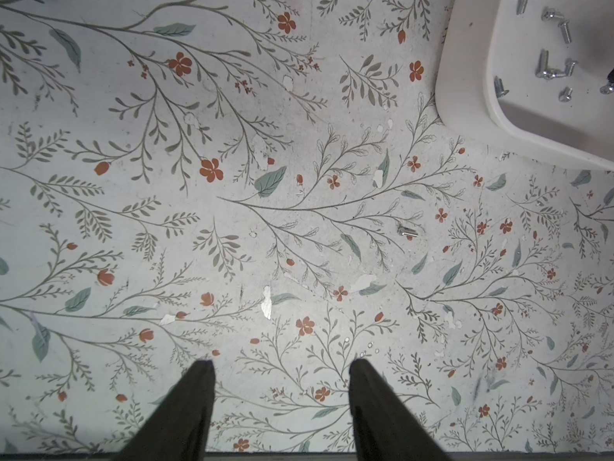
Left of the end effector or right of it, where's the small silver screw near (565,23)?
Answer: right
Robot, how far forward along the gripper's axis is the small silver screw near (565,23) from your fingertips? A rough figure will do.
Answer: ~25 centimeters
